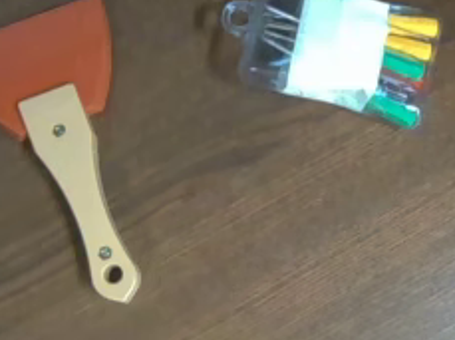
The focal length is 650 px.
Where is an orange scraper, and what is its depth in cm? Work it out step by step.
Location: (32, 66)
Edge pixels: (21, 22), (121, 301)
Apparent size = sqrt((121 - 21)**2 + (301 - 22)**2) = 296 px
Real size ~ 18.2 cm
Distance = focal length * real size / apparent size = 650 * 18.2 / 296 = 40.0 cm
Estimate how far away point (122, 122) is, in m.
0.390
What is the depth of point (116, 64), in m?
0.395
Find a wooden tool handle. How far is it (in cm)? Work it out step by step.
Location: (60, 132)
Edge pixels: (45, 94), (125, 302)
Apparent size = sqrt((125 - 45)**2 + (302 - 94)**2) = 223 px
Real size ~ 12.9 cm
Distance = focal length * real size / apparent size = 650 * 12.9 / 223 = 37.6 cm
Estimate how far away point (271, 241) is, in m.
0.385
